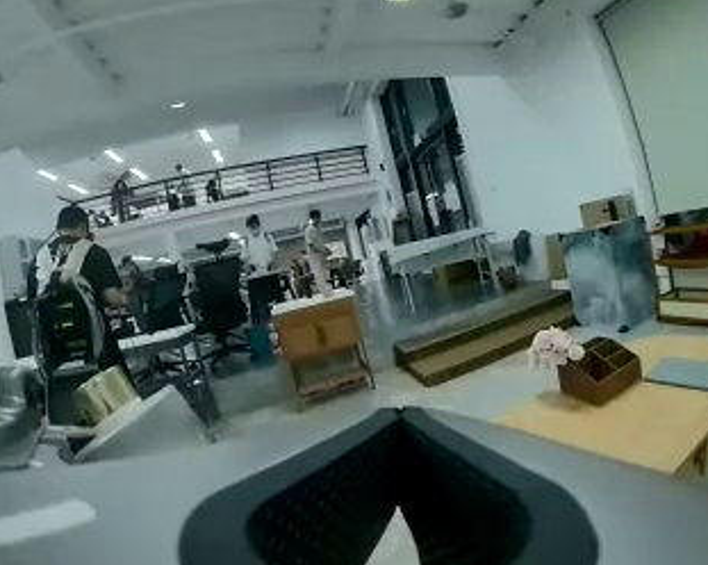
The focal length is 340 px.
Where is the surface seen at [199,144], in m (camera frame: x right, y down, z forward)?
(-2.237, -1.890, 4.489)

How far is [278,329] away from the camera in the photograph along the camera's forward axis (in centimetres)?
237.6

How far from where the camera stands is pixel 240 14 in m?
1.95

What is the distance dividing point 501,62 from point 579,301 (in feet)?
8.29

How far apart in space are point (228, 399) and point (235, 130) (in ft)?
11.86

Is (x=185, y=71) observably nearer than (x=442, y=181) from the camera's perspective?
Yes

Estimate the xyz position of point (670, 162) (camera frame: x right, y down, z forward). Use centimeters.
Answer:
(230.5, -82.8, 179.1)

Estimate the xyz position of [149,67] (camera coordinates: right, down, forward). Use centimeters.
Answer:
(-168.1, -163.7, 224.7)

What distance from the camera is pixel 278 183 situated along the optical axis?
4648mm

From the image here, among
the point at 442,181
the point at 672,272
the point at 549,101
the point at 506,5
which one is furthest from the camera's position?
the point at 442,181

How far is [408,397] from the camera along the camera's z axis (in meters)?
2.22

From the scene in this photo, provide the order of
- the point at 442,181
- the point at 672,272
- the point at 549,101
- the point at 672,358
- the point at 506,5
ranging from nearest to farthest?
the point at 672,358 → the point at 672,272 → the point at 506,5 → the point at 549,101 → the point at 442,181

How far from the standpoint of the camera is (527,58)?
259.4cm

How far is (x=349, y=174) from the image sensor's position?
478.9 cm

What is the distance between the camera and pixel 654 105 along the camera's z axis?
1.75m

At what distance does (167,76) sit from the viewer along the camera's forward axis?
7.743ft

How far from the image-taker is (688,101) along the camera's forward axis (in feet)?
4.88

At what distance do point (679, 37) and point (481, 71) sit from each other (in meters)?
1.86

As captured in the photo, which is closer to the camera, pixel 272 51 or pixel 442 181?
pixel 272 51

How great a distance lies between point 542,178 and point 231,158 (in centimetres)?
401.6

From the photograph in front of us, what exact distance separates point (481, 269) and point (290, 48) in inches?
128.53

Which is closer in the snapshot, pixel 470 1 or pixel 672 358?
pixel 672 358

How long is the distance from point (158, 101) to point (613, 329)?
12.918 ft
